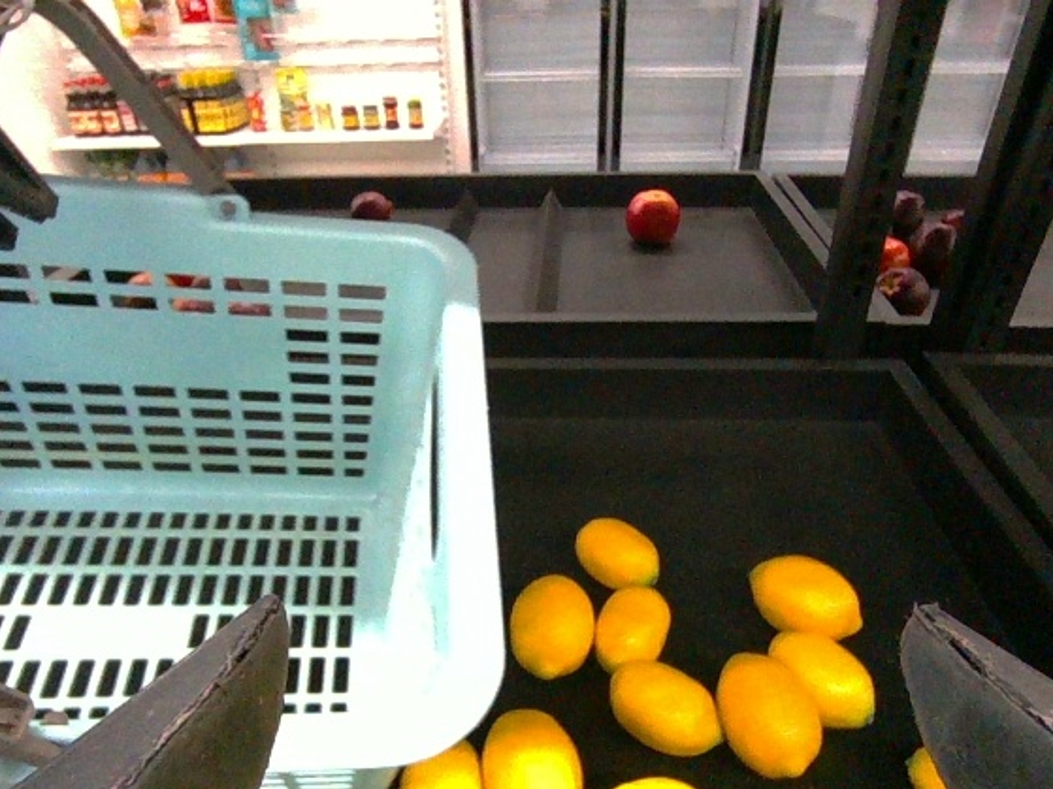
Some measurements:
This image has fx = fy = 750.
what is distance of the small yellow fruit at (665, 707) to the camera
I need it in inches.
19.4 in
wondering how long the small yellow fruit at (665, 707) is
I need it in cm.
7.9 cm
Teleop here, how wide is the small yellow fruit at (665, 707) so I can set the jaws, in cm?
5.3 cm
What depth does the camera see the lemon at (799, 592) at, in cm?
59.1 cm
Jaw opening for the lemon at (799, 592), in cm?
8.1 cm
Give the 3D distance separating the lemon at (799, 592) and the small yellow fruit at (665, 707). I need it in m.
0.167 m
